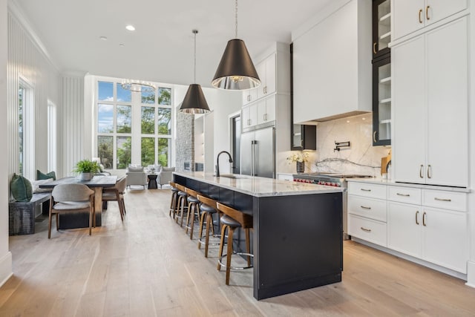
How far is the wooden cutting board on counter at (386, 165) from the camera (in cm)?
359.2
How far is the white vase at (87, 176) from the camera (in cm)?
497.7
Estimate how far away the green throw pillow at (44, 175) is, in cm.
548.0
